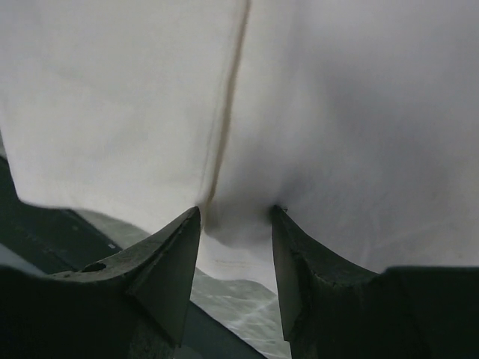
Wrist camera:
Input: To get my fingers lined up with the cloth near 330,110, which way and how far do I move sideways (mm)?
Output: I'd say 37 millimetres right.
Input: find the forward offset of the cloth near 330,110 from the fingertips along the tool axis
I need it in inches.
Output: 0.4 inches from the fingertips.
